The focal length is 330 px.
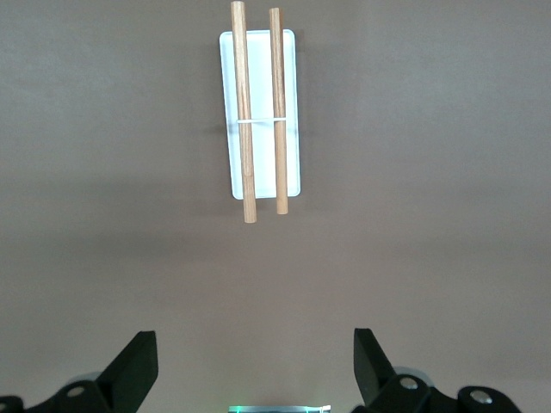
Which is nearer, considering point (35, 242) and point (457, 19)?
point (457, 19)

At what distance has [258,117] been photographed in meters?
0.478

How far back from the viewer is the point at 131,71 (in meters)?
0.471

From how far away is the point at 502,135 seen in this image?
51.3 cm

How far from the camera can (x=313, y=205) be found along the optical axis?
1.733ft

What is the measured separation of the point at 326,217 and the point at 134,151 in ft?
1.020

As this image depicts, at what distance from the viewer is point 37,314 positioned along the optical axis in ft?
1.814

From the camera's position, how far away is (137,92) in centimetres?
47.8

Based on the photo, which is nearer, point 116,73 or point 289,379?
point 116,73

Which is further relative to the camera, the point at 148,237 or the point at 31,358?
the point at 31,358

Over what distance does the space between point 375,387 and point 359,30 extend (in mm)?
483

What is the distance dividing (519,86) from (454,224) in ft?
0.748

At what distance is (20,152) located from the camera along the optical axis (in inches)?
19.29

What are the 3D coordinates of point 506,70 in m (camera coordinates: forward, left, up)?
(0.491, -0.339, 0.207)

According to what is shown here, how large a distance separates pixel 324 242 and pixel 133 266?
31.3cm

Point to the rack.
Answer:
(261,113)

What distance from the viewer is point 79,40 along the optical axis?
1.505 ft

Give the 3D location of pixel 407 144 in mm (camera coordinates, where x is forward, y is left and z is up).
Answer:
(511, -199, 100)
